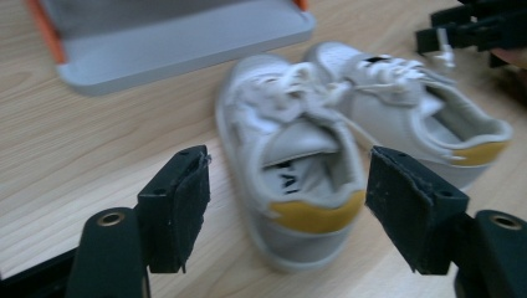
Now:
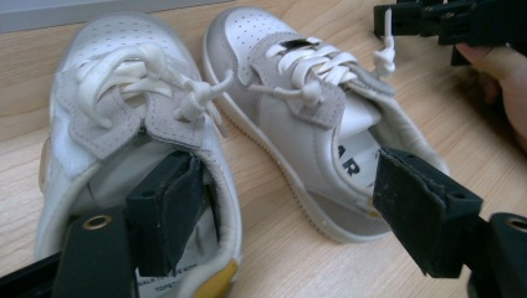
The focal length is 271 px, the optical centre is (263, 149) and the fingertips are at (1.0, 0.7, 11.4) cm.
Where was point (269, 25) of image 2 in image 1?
[348, 51]
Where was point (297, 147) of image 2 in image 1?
[388, 124]
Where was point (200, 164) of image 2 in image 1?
[333, 135]
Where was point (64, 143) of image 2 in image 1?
[254, 120]
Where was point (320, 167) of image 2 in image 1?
[409, 134]
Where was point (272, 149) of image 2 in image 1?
[363, 134]
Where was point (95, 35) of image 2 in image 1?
[248, 66]
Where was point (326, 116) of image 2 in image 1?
[410, 98]
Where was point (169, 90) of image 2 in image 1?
[314, 90]
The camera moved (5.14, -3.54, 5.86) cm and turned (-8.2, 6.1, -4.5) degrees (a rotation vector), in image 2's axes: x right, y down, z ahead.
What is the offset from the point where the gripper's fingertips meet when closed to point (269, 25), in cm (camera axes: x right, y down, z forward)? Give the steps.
In image 1: (348, 51)
Lens distortion: small
Without the rotation = (348, 51) rotated by (8.2, -6.1, 4.5) degrees = (331, 14)
Shift in x = 331 − 269 = 62 px
Pixels from centre = 331 − 263 = 68 px
Depth = (focal length × move right − pixels from centre × move ahead) / shift = (271 × 5.14 − 68 × 5.86) / 62 = (1392.94 − 398.48) / 62 = 994.46 / 62 = 16.0 cm
Right of the camera = (x − centre x) × depth / focal length = (269 − 263) × 16.0 / 271 = 0.4 cm
Down from the camera = (y − centre y) × depth / focal length = (25 − 149) × 16.0 / 271 = -7.3 cm
From the fingertips = (right, down, depth) − fingertips = (0.4, -7.3, 16.0) − (1.0, 0.7, 11.4) = (-0.6, -8.0, 4.6) cm
Would the fingertips close on that exact spot? no
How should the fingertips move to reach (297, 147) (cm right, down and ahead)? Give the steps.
In image 1: (388, 124)
Lens distortion: small
Without the rotation = (388, 124) rotated by (8.2, -6.1, 4.5) degrees = (360, 95)
Shift in x = 360 − 297 = 63 px
Pixels from centre = 360 − 263 = 97 px
Depth = (focal length × move right − pixels from centre × move ahead) / shift = (271 × 5.14 − 97 × 5.86) / 63 = (1392.94 − 568.42) / 63 = 824.52 / 63 = 13.1 cm
Right of the camera = (x − centre x) × depth / focal length = (297 − 263) × 13.1 / 271 = 1.6 cm
Down from the camera = (y − centre y) × depth / focal length = (147 − 149) × 13.1 / 271 = -0.1 cm
From the fingertips = (right, down, depth) − fingertips = (1.6, -0.1, 13.1) − (1.0, 0.7, 11.4) = (0.6, -0.8, 1.7) cm
Would the fingertips close on that exact spot? no
